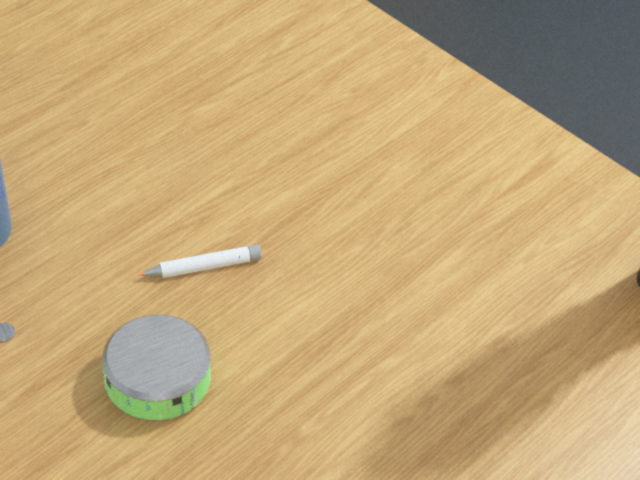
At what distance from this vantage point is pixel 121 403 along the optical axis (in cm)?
102.1

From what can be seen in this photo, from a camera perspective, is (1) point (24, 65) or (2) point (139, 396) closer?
(2) point (139, 396)

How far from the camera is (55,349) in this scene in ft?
3.510

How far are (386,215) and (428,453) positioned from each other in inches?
10.02

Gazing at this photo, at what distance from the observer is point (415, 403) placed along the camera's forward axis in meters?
1.055

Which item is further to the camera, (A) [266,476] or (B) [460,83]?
(B) [460,83]

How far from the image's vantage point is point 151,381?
1.012 meters

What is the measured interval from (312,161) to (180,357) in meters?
0.283

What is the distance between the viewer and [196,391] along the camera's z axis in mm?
1022

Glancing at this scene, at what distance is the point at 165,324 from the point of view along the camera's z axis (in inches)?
41.33

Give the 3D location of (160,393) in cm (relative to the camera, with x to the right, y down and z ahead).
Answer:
(-12.2, 11.8, 100.5)

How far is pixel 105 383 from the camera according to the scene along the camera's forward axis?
1.033 meters

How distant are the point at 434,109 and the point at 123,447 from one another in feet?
1.583

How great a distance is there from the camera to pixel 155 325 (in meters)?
1.048

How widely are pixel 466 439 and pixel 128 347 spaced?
0.908 ft

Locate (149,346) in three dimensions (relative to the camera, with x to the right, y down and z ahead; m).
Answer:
(-0.135, 0.084, 1.034)

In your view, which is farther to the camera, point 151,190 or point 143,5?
point 143,5

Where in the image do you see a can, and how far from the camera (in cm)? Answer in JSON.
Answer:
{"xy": [156, 367], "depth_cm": 102.1}
